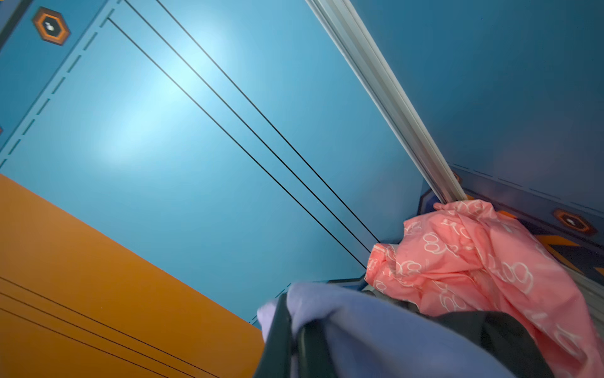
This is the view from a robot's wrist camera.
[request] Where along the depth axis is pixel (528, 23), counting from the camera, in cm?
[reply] 18.4 cm
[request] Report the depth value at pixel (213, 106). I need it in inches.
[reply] 15.4 in
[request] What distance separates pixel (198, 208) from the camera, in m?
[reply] 0.448 m
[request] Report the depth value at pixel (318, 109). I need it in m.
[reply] 0.424 m
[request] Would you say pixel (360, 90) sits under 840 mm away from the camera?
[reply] Yes
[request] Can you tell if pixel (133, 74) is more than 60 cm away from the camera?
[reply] No
